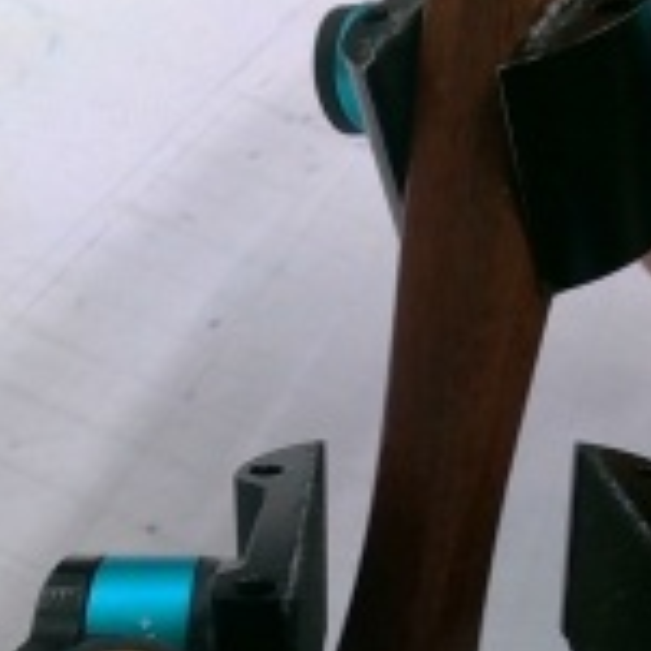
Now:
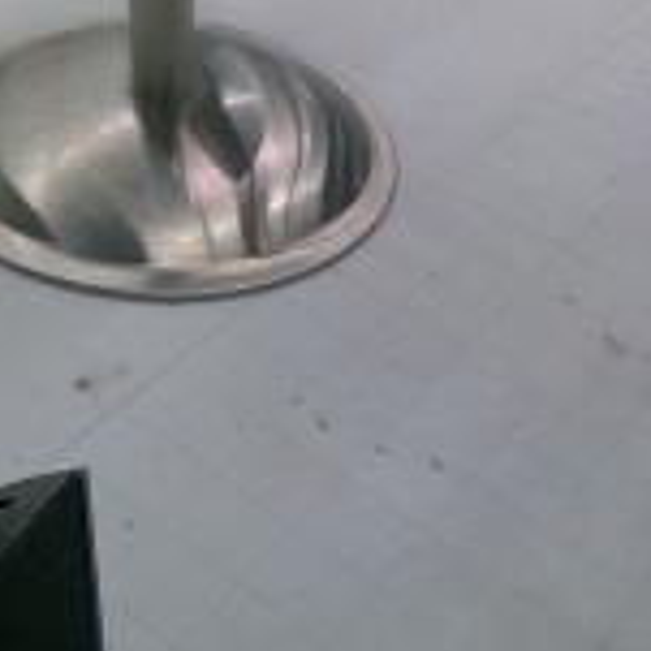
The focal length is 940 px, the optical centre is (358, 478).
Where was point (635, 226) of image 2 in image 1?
[244, 389]
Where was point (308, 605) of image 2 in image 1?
out of view
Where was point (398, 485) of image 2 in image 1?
out of view
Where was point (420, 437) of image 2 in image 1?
out of view
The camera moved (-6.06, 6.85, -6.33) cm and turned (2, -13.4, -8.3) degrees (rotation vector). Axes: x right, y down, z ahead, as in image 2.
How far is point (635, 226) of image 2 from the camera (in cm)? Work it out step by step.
In image 1: (244, 389)
Lens distortion: small
Corrected for the turn = (244, 389) rotated by (-2, 13.4, 8.3) degrees = (476, 422)
Disparity in y = 422 - 226 = 196 px
Pixels from centre = 422 - 478 = -56 px
Depth = (focal length * move down - pixels from centre * move ahead) / disparity = (940 * 6.85 - (-56) * (-6.33)) / 196 = (6439 - 354.48) / 196 = 6084.52 / 196 = 31.0 cm
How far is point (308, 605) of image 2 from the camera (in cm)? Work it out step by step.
In image 1: out of view, so can't triangulate
Depth by eye ~ 20.2 cm
